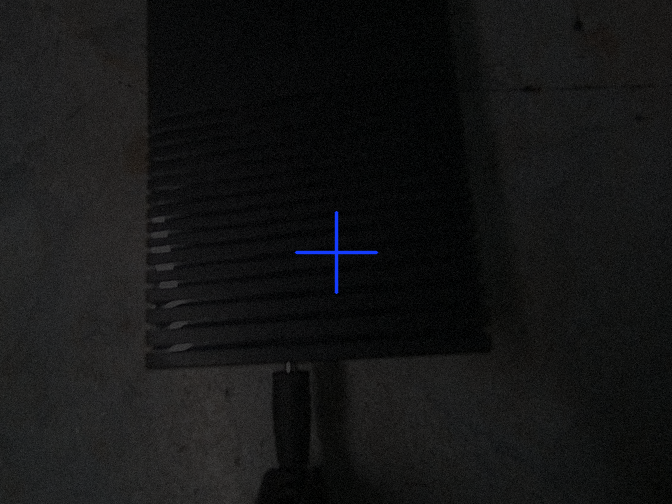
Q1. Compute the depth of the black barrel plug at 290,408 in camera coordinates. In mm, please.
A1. 88 millimetres

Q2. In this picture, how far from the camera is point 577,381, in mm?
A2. 97 millimetres

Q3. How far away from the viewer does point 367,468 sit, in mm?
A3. 96 millimetres

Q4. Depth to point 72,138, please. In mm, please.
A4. 116 millimetres

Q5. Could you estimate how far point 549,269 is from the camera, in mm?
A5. 101 millimetres

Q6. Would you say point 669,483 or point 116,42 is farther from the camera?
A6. point 116,42

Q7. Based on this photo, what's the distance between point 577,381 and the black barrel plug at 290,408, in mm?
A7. 64 millimetres

